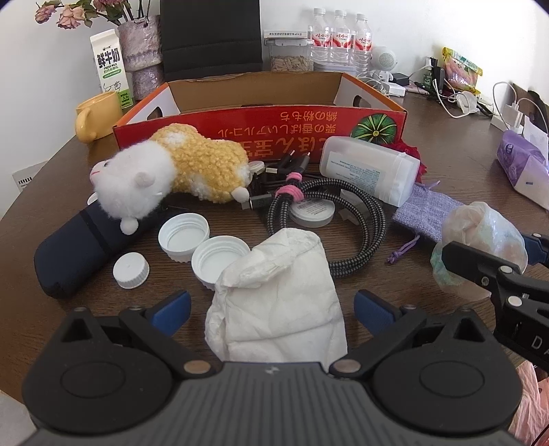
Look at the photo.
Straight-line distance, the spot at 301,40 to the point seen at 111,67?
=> Best guess: 47.8 centimetres.
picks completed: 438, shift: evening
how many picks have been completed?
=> 438 picks
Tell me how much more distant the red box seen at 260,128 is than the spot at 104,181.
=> 9.5 centimetres, approximately.
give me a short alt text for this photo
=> black robot gripper over a messy wooden table with a red box, water bottles and assorted small items.
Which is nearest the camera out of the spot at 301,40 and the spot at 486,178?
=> That's the spot at 486,178.
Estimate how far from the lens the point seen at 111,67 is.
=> 45.0 centimetres from the camera.
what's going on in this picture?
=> a black gripper is reaching over a cluttered dark wooden table, with a crumpled white item between its fingers and lots of odds and ends behind it.
